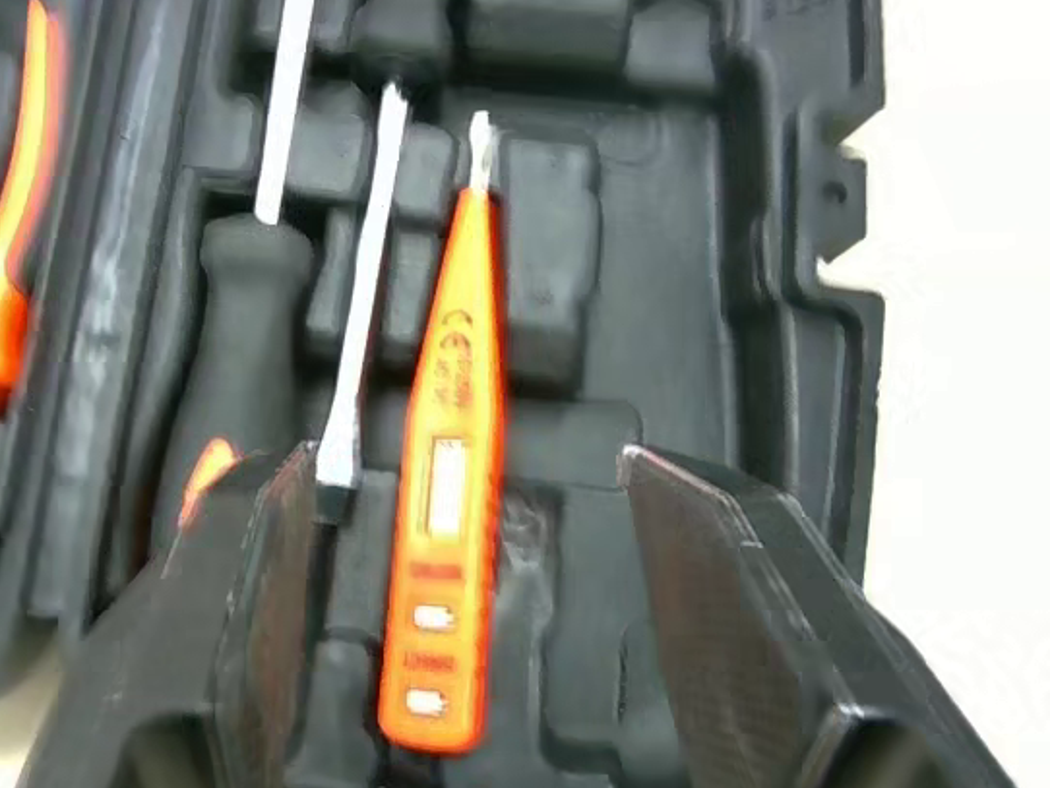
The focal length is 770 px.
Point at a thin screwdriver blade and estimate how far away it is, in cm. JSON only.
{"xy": [299, 28], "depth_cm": 15.2}
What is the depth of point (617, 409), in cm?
15.8
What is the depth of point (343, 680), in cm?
14.3
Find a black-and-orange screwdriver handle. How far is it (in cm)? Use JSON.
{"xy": [436, 647], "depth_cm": 14.1}
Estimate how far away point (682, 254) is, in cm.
16.4
